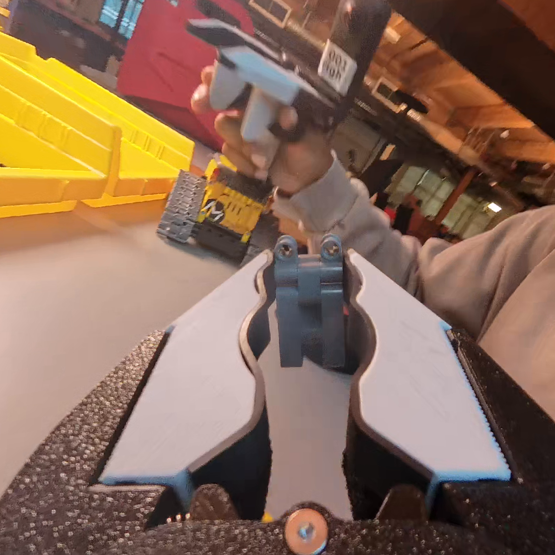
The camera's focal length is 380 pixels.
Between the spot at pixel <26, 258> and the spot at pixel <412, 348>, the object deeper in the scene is the spot at pixel <26, 258>.
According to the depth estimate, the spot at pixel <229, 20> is 96.7 centimeters from the camera.
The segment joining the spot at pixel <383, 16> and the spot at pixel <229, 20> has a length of 78.7 centimeters.
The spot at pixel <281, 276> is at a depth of 13.1 centimeters.
